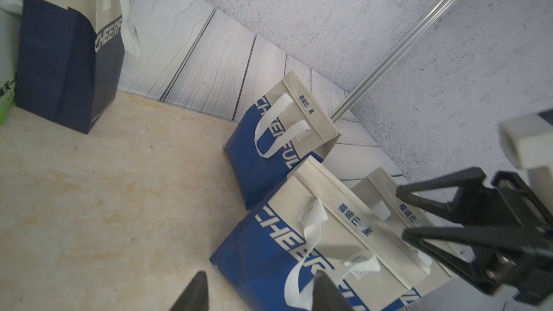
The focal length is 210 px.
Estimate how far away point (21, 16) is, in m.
0.258
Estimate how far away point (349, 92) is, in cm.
87.2
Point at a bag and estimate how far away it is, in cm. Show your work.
Location: (286, 125)
Edge pixels: (234, 171), (320, 105)
Apparent size = √((320 - 234)² + (171 - 105)²) = 108 px
Actual size ≈ 22.8 cm
Depth = focal length × actual size / apparent size = 210 × 22.8 / 108 = 44.3 cm
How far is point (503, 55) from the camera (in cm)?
58.3
